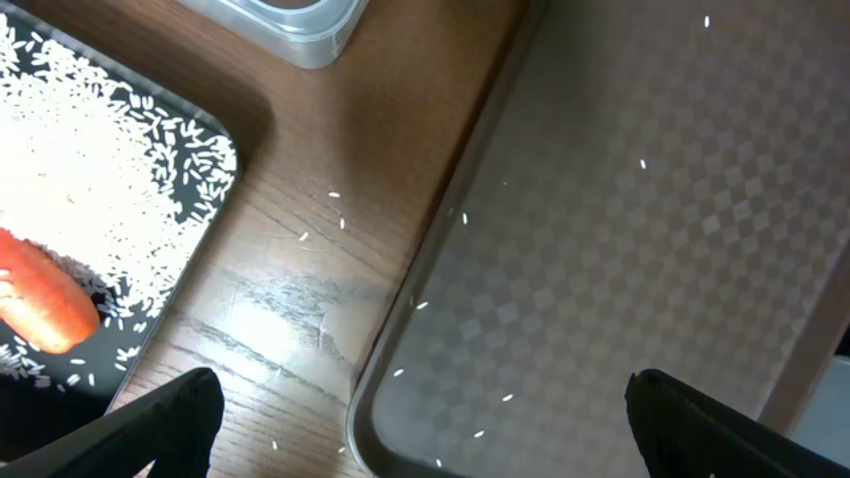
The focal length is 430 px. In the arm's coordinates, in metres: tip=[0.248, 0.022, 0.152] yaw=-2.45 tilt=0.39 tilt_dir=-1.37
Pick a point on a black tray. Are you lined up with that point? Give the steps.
Black tray: pixel (48, 410)
Where the gripper would land: (374, 267)
Error right in the picture ≈ -0.173 m
Error up in the picture ≈ -0.074 m
Picture right, in the arm's axes = (cos(yaw), sin(yaw)) = (cos(-2.45), sin(-2.45)) = (-0.770, -0.638)
Picture up, in the arm's axes = (-sin(yaw), cos(yaw)) = (0.638, -0.770)
Move = error right × picture right + error up × picture up = -0.173 × (-0.770, -0.638) + (-0.074) × (0.638, -0.770) = (0.086, 0.167) m
Target = tip + move = (0.248, 0.022) + (0.086, 0.167) = (0.334, 0.189) m
Distance to move = √(0.086² + 0.167²) = 0.188 m
Lined up (within 0.02 m)? 0.188 ≥ 0.02, so no
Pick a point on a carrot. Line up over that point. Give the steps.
Carrot: pixel (48, 312)
Where the gripper would land: (374, 267)
Error right in the picture ≈ -0.157 m
Error up in the picture ≈ -0.015 m
Picture right, in the arm's axes = (cos(yaw), sin(yaw)) = (cos(-2.45), sin(-2.45)) = (-0.770, -0.638)
Picture up, in the arm's axes = (-sin(yaw), cos(yaw)) = (0.638, -0.770)
Move = error right × picture right + error up × picture up = -0.157 × (-0.770, -0.638) + (-0.015) × (0.638, -0.770) = (0.111, 0.112) m
Target = tip + move = (0.248, 0.022) + (0.111, 0.112) = (0.359, 0.134) m
Distance to move = √(0.111² + 0.112²) = 0.158 m
Lined up before the move (within 0.02 m)? 0.158 ≥ 0.02, so no
